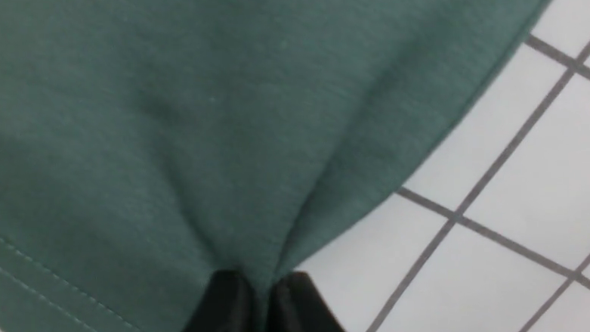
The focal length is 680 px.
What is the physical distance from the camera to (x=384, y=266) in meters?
0.194

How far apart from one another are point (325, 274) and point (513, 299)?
2.20 inches

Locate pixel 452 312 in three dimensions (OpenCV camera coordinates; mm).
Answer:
(46, 43, 204)

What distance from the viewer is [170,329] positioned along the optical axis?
0.172m

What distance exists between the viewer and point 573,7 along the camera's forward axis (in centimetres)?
16.2

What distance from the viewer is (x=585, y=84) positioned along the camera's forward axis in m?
0.171

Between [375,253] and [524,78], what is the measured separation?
0.061 m

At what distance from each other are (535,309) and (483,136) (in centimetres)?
6.2

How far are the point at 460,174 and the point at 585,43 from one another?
0.043 metres

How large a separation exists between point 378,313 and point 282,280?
0.096 metres

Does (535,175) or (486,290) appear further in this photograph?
(486,290)

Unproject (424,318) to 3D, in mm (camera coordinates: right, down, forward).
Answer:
(38, 44, 204)

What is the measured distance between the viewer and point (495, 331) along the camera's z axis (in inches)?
8.25

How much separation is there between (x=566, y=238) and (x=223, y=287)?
4.78 inches

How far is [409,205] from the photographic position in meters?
0.187

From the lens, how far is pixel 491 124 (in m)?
0.175

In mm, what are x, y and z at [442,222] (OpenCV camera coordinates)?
(40, 15, 189)

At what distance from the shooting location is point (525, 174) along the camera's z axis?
18.1cm

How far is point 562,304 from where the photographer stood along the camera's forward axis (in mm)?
206
